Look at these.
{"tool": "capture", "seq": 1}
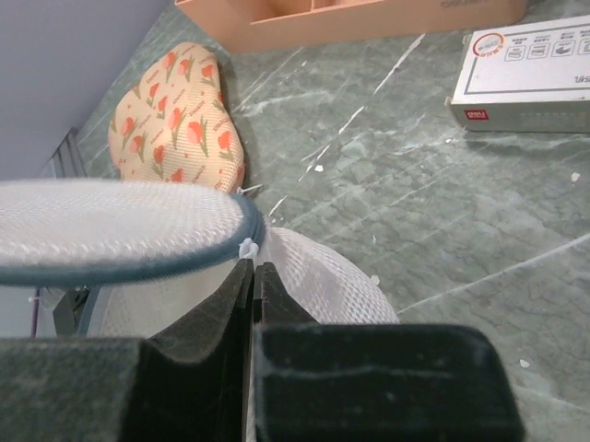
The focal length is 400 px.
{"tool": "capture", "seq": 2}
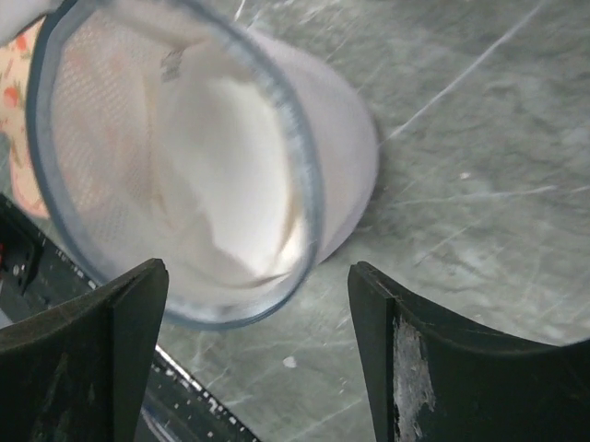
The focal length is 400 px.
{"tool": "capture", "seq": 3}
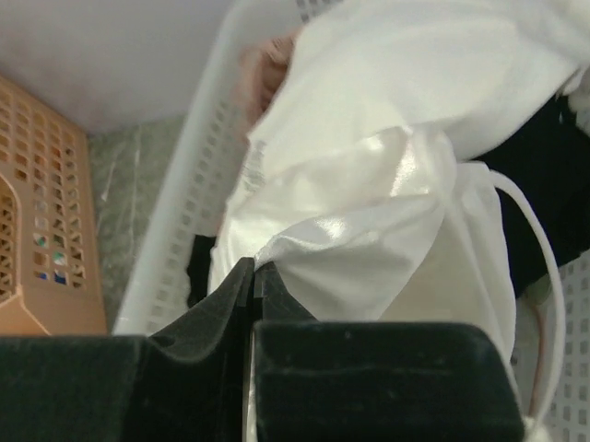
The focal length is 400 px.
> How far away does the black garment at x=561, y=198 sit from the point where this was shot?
Approx. 19.9 cm
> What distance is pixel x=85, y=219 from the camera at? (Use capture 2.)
Approx. 21.6 cm
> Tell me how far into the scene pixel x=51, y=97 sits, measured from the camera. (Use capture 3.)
Approx. 45.0 cm
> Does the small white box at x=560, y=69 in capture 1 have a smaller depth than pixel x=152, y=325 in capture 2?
No
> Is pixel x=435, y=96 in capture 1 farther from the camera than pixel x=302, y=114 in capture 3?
Yes
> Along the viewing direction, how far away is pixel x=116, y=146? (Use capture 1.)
Approx. 49.9 cm
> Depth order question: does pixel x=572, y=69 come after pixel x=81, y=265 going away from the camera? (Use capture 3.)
No
